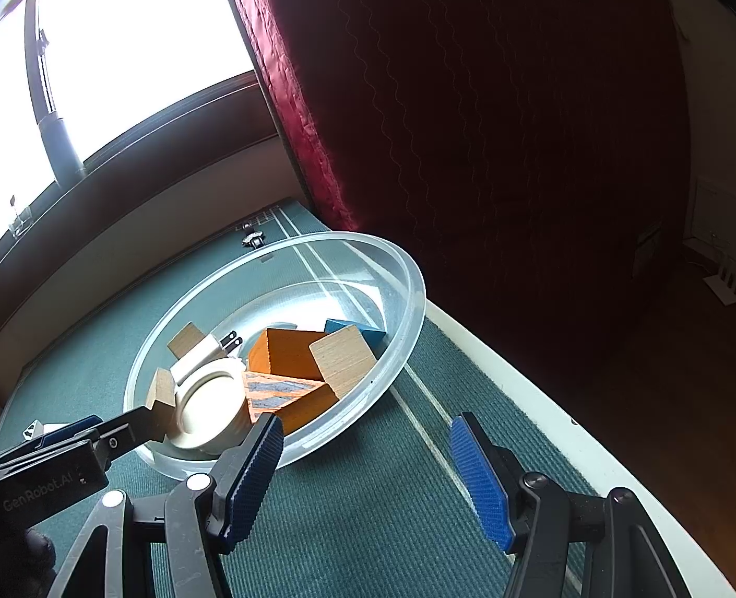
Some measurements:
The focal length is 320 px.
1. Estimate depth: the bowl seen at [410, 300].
Approx. 7.1 inches.
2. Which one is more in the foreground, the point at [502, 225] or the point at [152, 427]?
The point at [152, 427].
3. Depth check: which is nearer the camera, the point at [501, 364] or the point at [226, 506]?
The point at [226, 506].
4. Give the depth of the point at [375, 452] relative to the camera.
Approx. 5.8 inches.
